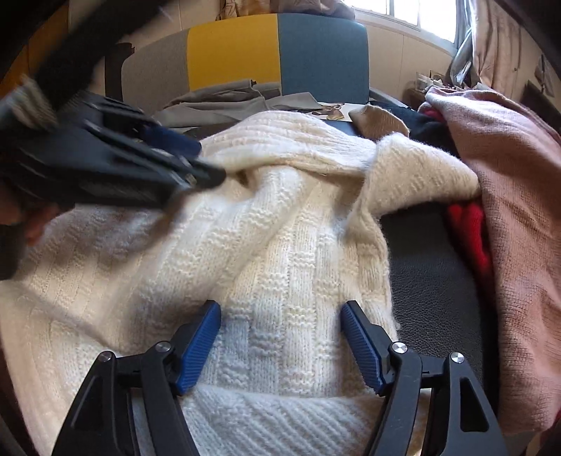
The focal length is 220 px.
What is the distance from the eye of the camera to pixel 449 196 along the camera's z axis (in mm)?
155

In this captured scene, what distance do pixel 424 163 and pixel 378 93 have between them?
32.47 inches

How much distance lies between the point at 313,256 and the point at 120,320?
4.83 inches

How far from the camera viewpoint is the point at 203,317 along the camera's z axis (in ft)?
0.294

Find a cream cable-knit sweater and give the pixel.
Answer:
(280, 245)

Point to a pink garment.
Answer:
[518,210]

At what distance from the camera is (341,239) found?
13.6 centimetres

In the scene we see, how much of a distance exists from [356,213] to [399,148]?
6.9 centimetres

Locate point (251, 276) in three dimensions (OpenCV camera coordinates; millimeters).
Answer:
(-15, 17, 116)

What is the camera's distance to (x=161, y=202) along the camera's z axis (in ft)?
0.290

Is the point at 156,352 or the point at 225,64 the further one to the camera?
the point at 225,64

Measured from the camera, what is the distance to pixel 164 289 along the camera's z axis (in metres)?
0.098

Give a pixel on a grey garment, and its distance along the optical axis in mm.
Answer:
(217,106), 613 mm

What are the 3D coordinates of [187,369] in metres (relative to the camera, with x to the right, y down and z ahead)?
(-0.034, 0.045, 0.064)

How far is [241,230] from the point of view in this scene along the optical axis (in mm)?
116

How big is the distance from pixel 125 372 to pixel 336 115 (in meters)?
0.738

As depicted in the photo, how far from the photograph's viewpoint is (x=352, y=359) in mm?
92

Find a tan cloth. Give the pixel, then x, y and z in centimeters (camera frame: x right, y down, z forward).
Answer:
(379, 121), at (14.6, -18.5, 25.6)

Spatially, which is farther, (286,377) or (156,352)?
(286,377)

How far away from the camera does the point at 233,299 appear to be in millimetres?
108
